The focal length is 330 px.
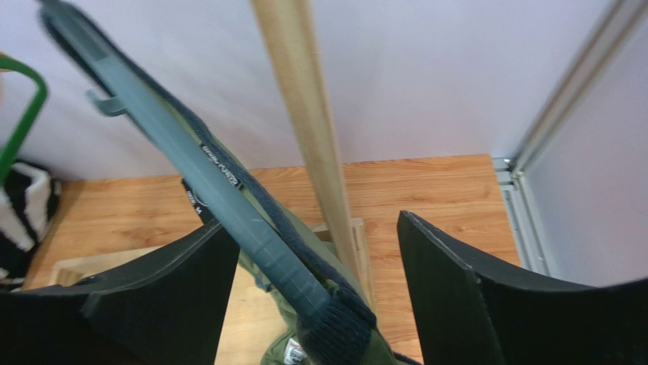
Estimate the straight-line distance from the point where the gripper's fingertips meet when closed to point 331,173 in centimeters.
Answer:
3.2

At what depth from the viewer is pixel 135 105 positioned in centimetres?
11.3

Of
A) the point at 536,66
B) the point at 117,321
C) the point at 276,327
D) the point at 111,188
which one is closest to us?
the point at 117,321

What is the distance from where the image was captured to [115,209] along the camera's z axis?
27.47 inches

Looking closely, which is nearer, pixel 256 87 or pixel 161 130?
pixel 161 130

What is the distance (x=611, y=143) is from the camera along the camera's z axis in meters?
0.411

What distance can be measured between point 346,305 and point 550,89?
1.726ft

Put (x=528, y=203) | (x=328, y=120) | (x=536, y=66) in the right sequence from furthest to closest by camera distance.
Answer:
(x=528, y=203) > (x=536, y=66) > (x=328, y=120)

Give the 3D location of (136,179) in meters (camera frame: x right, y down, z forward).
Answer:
(-0.413, -0.004, 0.731)

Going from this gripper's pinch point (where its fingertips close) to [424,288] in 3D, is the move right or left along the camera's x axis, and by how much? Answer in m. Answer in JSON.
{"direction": "right", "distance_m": 0.037}

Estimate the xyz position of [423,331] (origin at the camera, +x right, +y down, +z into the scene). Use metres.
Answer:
(0.036, 0.052, 0.114)

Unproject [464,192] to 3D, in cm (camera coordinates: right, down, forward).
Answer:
(26.6, 2.0, 59.6)

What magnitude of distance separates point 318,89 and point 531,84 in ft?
1.563

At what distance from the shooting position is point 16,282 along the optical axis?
0.634m

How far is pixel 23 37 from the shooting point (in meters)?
0.427

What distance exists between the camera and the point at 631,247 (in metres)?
0.392

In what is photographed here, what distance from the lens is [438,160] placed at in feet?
2.090

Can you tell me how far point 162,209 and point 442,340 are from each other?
690mm

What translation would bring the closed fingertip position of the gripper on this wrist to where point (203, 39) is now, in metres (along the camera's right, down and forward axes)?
(-0.150, -0.200, 0.270)

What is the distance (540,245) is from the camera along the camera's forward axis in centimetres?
56.6

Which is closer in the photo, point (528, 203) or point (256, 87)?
point (256, 87)

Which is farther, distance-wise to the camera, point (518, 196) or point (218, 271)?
point (518, 196)

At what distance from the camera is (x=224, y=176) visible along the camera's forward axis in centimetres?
11.3

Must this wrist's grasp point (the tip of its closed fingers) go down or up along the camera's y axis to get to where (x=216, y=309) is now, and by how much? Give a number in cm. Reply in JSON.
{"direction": "down", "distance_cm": 2.9}

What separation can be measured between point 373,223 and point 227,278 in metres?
0.486

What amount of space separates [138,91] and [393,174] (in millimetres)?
562

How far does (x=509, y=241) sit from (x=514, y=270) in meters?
0.540
